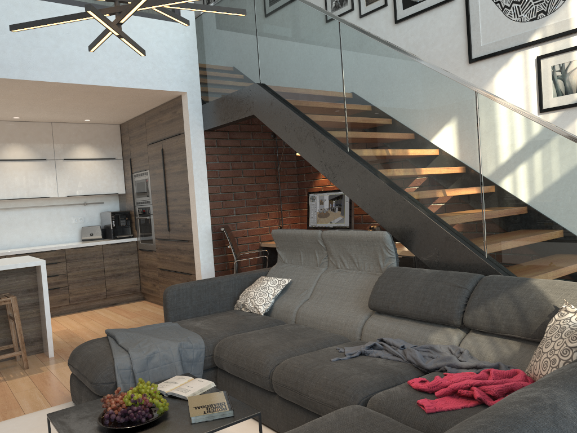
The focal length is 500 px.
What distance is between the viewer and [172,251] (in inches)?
227

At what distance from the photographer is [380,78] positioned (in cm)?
334

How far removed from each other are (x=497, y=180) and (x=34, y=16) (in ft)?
13.1

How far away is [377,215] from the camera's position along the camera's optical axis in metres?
3.40

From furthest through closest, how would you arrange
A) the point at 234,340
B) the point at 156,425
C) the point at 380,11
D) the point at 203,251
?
the point at 203,251
the point at 380,11
the point at 234,340
the point at 156,425

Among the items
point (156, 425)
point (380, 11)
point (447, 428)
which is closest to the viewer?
point (447, 428)

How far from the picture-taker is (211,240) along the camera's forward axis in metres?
5.31

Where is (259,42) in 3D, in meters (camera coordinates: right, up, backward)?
(-0.26, 1.53, -4.41)

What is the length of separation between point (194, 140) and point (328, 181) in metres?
1.52

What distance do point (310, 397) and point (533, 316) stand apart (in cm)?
107

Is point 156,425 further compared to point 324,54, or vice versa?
point 324,54

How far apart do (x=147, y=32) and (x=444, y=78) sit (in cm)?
319

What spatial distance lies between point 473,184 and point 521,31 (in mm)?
1605

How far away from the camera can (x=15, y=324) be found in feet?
13.3

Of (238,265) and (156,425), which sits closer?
(156,425)

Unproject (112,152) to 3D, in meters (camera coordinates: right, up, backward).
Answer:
(-2.37, 0.86, -6.76)

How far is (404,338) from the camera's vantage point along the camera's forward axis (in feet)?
8.93

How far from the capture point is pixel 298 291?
3704 millimetres

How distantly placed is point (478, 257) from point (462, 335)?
0.50 m

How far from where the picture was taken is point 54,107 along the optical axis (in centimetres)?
544

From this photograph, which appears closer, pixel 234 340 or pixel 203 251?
pixel 234 340

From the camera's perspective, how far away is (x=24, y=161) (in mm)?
6112

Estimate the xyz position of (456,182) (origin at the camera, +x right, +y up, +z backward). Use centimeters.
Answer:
(99, 20, -294)
